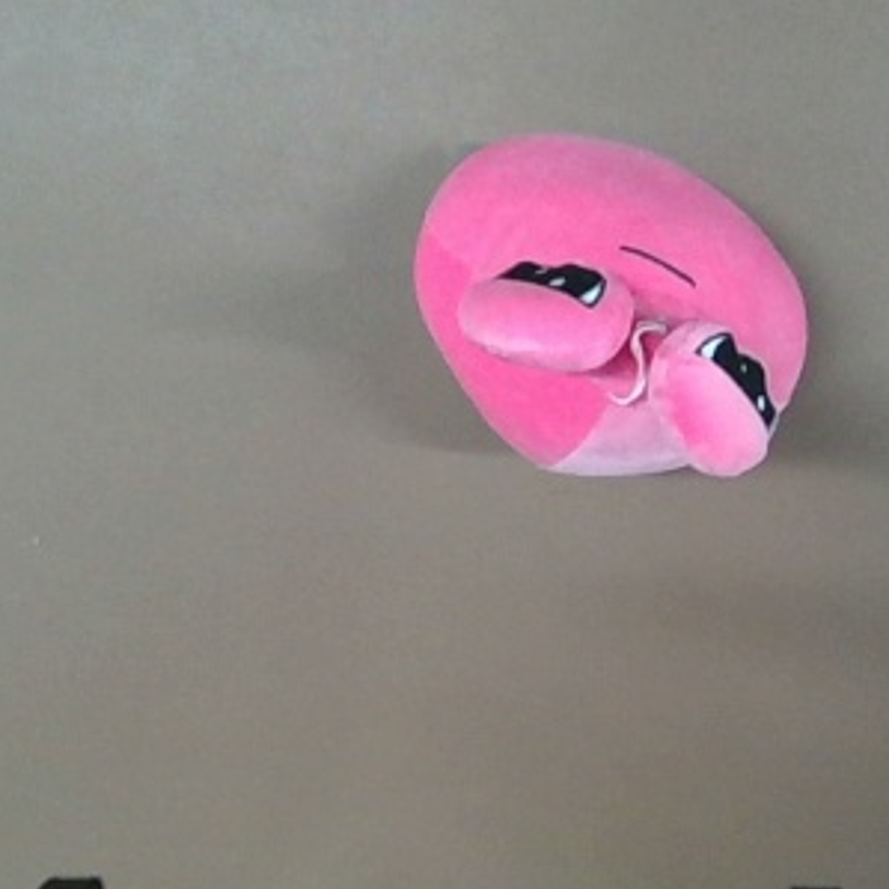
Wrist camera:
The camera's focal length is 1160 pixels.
Ignore everything else; how wide is the pink toy located at (x=619, y=319)? Round it. Tell me briefly.
Answer:
Approximately 17 centimeters.
what depth is the pink toy located at (x=619, y=319) at
Round it. Tell me briefly.
Answer:
Roughly 41 centimeters from the viewpoint.
